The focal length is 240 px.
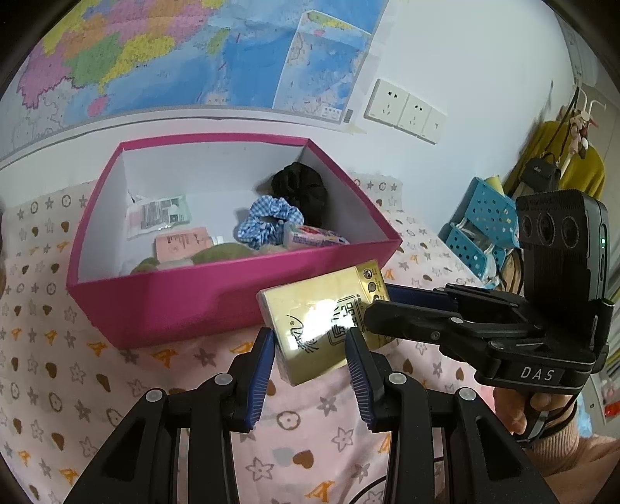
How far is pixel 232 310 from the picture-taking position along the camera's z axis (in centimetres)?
19.4

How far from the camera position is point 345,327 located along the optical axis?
127 millimetres

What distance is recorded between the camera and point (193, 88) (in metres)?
0.227

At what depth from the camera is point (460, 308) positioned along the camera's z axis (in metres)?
0.145

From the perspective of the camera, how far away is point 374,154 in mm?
454

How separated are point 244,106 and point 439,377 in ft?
1.509

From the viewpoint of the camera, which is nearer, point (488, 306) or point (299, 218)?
point (488, 306)

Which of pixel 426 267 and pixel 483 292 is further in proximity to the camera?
pixel 426 267

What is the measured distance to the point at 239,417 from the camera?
0.065 meters

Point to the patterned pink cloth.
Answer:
(58, 349)

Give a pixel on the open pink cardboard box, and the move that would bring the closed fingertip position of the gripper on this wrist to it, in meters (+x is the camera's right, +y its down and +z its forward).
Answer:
[186, 306], offset (-0.093, -0.009, 0.030)

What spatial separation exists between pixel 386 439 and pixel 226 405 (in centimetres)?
19.3

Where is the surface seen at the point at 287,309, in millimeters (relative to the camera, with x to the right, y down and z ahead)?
(-12, 19, 119)

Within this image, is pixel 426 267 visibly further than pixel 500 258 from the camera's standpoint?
No

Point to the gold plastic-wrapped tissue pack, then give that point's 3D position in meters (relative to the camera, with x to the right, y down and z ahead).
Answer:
(324,324), at (0.007, 0.027, 0.123)

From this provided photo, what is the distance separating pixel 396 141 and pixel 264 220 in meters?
0.360

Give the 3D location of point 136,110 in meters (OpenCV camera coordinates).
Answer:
(-0.243, -0.225, 0.206)

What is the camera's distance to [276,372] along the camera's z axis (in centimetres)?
20.9

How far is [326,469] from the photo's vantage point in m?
0.154

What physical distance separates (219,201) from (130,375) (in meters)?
0.274
